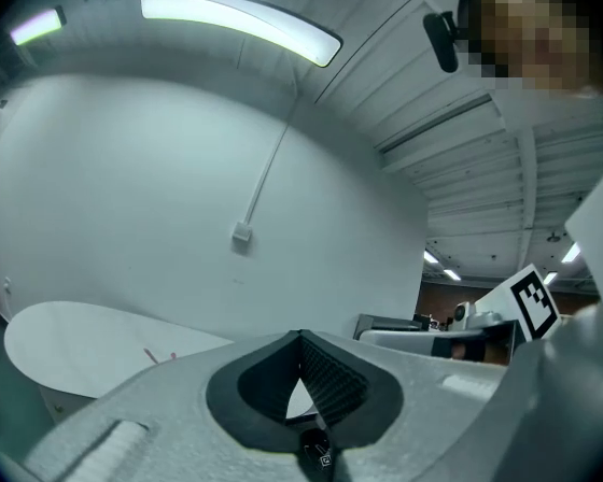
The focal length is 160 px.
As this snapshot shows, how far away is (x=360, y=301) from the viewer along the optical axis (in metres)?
1.216

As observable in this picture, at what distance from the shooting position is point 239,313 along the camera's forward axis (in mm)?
827

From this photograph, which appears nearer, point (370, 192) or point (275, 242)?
point (275, 242)

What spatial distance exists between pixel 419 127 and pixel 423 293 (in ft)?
18.565

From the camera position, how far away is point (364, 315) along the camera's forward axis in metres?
1.163

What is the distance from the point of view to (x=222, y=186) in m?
0.851

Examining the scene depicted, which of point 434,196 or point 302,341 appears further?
point 434,196

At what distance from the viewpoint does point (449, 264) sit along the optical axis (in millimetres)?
3728

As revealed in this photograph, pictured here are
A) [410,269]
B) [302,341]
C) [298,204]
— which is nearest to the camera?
[302,341]

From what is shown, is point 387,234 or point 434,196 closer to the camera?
point 387,234

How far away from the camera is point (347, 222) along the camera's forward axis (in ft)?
3.990

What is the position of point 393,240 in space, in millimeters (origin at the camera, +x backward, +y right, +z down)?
(-1470, 901, -14)

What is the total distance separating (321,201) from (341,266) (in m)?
0.489

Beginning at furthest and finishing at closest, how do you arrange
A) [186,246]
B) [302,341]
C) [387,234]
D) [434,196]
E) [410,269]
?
[434,196] > [410,269] > [387,234] > [186,246] > [302,341]

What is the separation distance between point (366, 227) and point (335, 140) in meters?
0.784

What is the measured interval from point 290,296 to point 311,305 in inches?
6.74

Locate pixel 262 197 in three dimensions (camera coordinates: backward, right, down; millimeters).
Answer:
(-946, -234, -262)

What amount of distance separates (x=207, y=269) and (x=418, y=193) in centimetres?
239.8

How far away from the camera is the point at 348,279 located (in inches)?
46.30

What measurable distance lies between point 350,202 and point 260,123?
2.901 ft

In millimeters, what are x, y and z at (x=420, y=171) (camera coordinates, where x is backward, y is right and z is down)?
(-1587, 1382, -832)

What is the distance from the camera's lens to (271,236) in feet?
3.123

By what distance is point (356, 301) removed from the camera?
1.201 m
